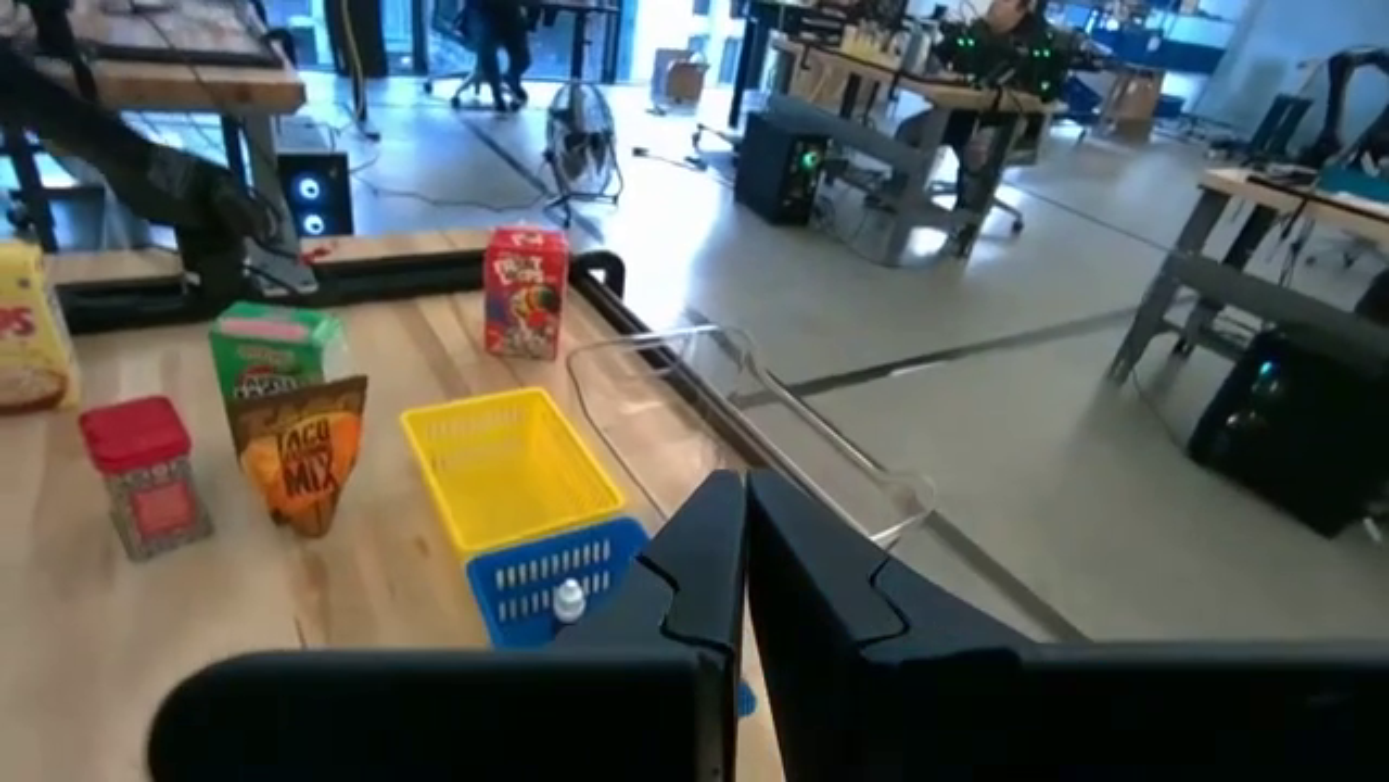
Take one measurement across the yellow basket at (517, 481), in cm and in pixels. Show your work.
Actual size ≈ 12.3 cm
Opposite edges: (428, 488), (580, 441)
Apparent size = sqrt((580 - 428)^2 + (488 - 441)^2) = 159 px
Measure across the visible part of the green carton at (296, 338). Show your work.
Actual size ≈ 8.4 cm
Opposite edges: (213, 357), (342, 329)
Apparent size = sqrt((342 - 213)^2 + (357 - 329)^2) = 132 px
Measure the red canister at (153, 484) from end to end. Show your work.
Actual size ≈ 9.5 cm
Opposite edges: (123, 402), (175, 545)
Apparent size = sqrt((175 - 123)^2 + (545 - 402)^2) = 152 px
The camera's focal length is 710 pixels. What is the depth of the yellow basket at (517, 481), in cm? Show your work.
Distance from the camera = focal length * actual size / apparent size = 710 * 12.3 / 159 = 54.9 cm
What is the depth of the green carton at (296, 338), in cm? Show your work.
Distance from the camera = focal length * actual size / apparent size = 710 * 8.4 / 132 = 45.2 cm
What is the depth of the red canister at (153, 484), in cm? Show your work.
Distance from the camera = focal length * actual size / apparent size = 710 * 9.5 / 152 = 44.4 cm
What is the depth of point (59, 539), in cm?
44.7
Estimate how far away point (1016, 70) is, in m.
3.086
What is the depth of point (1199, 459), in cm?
238.4
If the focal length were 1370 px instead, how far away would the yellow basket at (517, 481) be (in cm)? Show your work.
Distance from the camera = focal length * actual size / apparent size = 1370 * 12.3 / 159 = 106.0 cm
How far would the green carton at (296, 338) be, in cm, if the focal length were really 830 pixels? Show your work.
Distance from the camera = focal length * actual size / apparent size = 830 * 8.4 / 132 = 52.8 cm
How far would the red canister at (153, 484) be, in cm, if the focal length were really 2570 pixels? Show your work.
Distance from the camera = focal length * actual size / apparent size = 2570 * 9.5 / 152 = 160.6 cm
